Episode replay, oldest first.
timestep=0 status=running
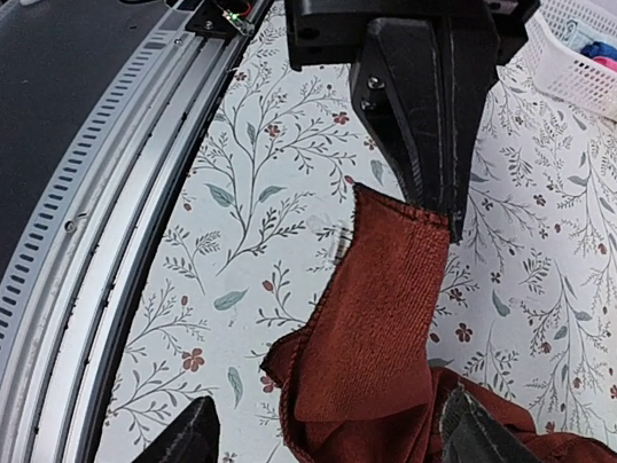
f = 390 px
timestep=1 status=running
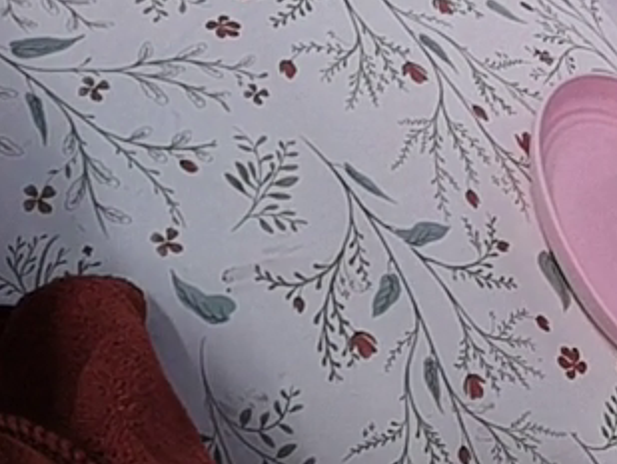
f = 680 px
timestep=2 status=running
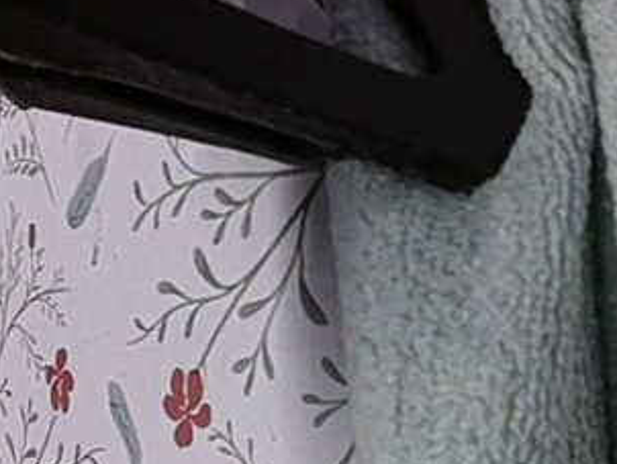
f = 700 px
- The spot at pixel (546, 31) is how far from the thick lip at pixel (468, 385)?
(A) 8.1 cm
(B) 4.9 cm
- (B) 4.9 cm
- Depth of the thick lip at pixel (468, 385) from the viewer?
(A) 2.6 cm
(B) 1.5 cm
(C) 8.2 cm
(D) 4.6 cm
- (C) 8.2 cm
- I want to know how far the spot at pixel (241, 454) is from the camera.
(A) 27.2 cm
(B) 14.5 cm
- (B) 14.5 cm
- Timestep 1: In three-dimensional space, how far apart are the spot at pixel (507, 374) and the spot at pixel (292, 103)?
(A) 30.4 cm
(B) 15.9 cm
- (B) 15.9 cm
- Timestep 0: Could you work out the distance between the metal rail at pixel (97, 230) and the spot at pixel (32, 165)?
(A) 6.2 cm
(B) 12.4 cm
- (B) 12.4 cm
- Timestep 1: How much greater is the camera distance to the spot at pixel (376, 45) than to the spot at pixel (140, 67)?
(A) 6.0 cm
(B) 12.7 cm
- (A) 6.0 cm
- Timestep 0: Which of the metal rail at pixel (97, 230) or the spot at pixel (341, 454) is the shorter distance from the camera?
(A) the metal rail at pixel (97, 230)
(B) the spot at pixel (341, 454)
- (B) the spot at pixel (341, 454)
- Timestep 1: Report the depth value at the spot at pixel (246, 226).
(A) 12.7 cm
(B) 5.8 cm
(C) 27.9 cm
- (C) 27.9 cm
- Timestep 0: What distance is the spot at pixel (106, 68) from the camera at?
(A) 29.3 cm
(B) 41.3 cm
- (B) 41.3 cm
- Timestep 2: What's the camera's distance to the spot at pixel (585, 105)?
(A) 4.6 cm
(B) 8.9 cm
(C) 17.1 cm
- (B) 8.9 cm
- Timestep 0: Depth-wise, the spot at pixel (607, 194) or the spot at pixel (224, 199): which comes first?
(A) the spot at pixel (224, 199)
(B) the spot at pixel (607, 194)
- (A) the spot at pixel (224, 199)
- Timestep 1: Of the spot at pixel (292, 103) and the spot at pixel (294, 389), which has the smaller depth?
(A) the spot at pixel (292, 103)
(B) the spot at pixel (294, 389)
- (B) the spot at pixel (294, 389)
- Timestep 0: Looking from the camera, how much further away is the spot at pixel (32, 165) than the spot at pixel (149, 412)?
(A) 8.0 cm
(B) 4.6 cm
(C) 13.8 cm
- (A) 8.0 cm
